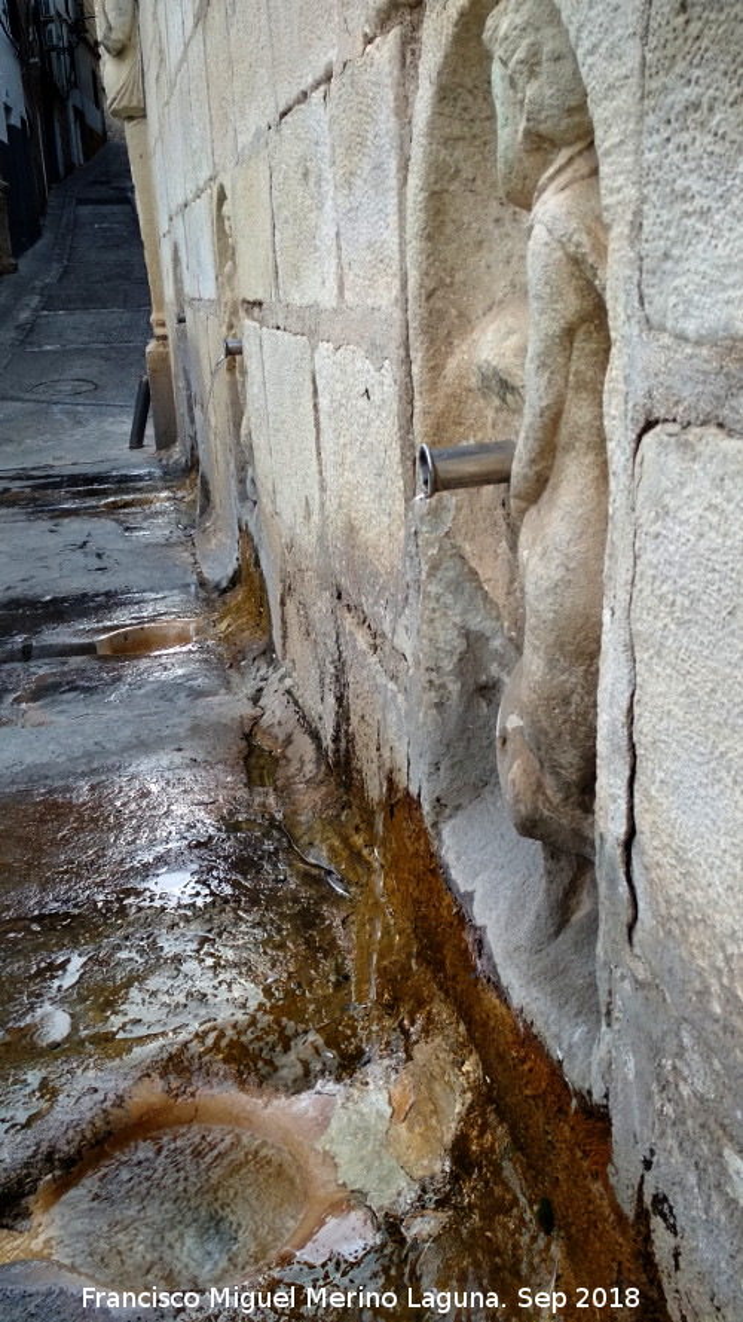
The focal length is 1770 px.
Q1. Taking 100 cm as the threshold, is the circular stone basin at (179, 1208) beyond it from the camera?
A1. Yes

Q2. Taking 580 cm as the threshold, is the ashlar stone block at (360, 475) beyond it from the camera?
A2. No

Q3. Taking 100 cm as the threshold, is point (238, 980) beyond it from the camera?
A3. Yes

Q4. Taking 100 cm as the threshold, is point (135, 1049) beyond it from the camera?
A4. Yes

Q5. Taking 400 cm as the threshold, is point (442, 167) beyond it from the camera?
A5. No

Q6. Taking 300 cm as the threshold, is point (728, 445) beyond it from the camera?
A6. No

